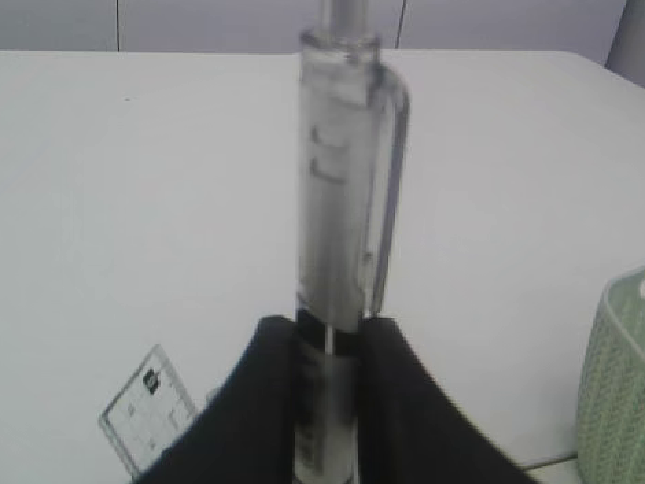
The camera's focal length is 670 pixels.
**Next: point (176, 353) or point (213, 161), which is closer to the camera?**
Of point (176, 353) and point (213, 161), the camera is closer to point (176, 353).

